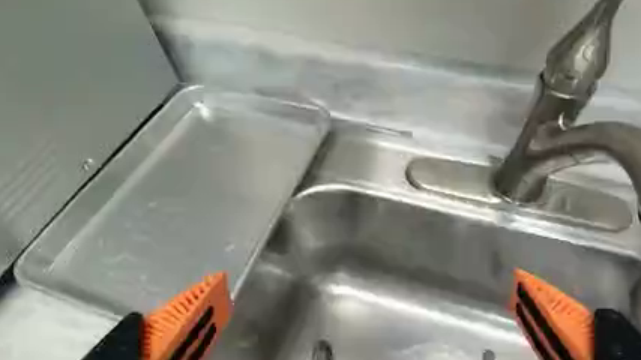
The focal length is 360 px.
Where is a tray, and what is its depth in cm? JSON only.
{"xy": [185, 204], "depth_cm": 42.5}
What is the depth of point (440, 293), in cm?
53.1
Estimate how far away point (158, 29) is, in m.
0.497
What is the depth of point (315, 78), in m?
0.481
